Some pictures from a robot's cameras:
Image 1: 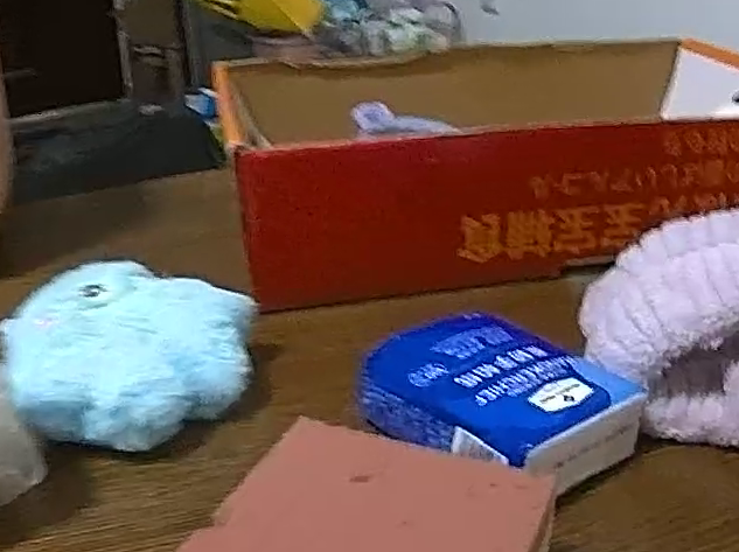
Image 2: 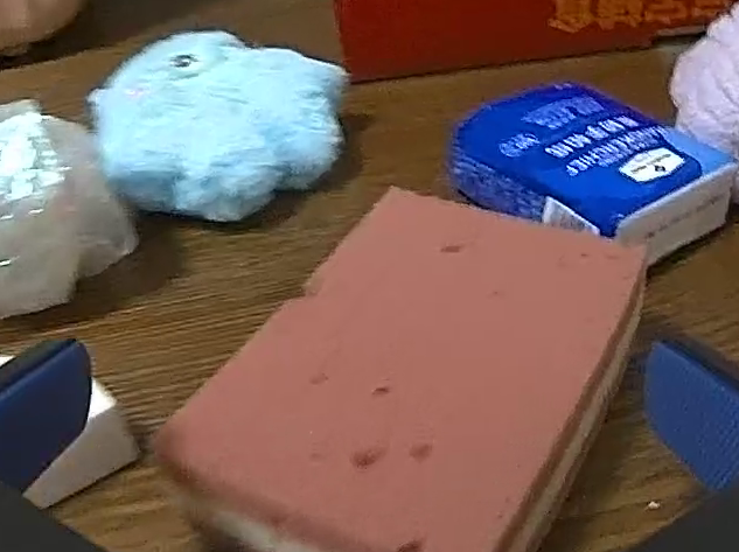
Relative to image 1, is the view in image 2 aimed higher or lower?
Lower

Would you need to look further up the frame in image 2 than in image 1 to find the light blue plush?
Yes

